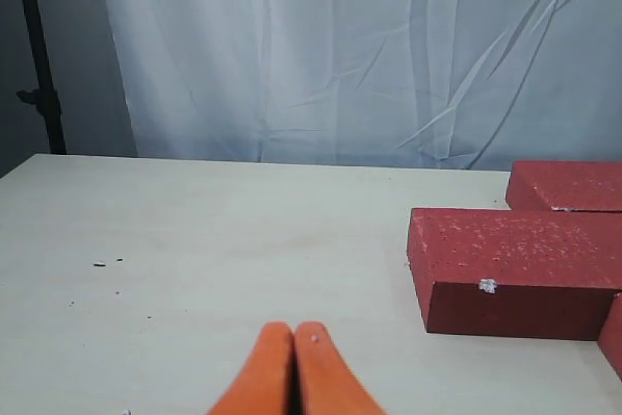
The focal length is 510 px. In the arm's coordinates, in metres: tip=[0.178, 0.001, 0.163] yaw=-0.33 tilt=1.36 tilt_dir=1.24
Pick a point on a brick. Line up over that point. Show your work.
Brick: pixel (553, 264)
Spot straight below the gripper: below the picture
Error right in the picture ≈ 0.208 m
Error up in the picture ≈ 0.236 m
Picture right, in the arm's axes = (cos(yaw), sin(yaw)) = (cos(-0.33), sin(-0.33)) = (0.946, -0.324)
Picture up, in the arm's axes = (-sin(yaw), cos(yaw)) = (0.324, 0.946)
Move = error right × picture right + error up × picture up = 0.208 × (0.946, -0.324) + 0.236 × (0.324, 0.946) = (0.273, 0.156) m
Target = tip + move = (0.178, 0.001) + (0.273, 0.156) = (0.451, 0.157) m
Distance to move = √(0.273² + 0.156²) = 0.314 m
Lined up before the move (within 0.02 m)? 0.314 ≥ 0.02, so no
